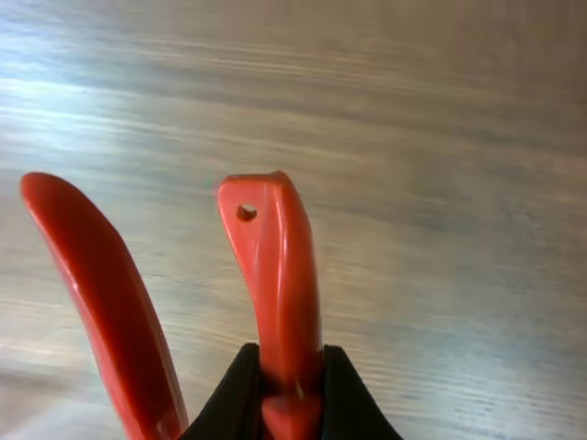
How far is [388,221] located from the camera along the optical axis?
182mm

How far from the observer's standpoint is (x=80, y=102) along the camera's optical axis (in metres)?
0.182

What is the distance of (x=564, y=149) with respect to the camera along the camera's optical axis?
0.167 meters

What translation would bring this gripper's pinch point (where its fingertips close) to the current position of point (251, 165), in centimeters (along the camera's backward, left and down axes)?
(-8.7, 1.9, -5.9)

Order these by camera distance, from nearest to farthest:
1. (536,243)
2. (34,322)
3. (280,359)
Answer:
(280,359) → (536,243) → (34,322)

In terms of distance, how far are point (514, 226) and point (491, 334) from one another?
0.176ft

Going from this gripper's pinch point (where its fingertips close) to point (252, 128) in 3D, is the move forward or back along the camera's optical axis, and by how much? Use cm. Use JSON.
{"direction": "forward", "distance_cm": 8.3}

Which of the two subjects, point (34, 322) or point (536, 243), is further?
point (34, 322)

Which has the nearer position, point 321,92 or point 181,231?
point 321,92

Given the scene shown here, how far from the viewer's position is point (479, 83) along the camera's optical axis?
0.539ft

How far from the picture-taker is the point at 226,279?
0.196 m

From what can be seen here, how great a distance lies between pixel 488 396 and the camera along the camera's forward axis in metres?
0.197

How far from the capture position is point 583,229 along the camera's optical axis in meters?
0.174

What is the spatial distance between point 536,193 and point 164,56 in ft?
0.571

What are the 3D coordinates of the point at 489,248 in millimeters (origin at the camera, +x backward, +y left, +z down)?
(-180, -89, 13)

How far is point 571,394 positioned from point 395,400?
0.279 feet

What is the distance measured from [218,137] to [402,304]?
0.384 ft

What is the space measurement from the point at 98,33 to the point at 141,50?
21 millimetres

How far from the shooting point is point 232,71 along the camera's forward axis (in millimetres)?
173

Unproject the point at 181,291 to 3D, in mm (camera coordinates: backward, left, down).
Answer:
(-200, 56, 36)

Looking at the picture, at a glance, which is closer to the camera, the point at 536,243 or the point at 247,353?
the point at 247,353

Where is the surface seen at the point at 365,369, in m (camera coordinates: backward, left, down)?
(-0.200, -0.036, 0.076)

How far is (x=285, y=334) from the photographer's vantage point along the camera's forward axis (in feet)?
0.245

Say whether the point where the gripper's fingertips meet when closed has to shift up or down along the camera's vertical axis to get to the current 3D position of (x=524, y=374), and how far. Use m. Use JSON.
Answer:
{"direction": "down", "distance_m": 0.041}

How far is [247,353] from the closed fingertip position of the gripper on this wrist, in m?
0.015

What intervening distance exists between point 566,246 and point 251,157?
0.147m

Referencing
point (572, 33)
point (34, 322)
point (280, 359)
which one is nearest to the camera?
point (280, 359)
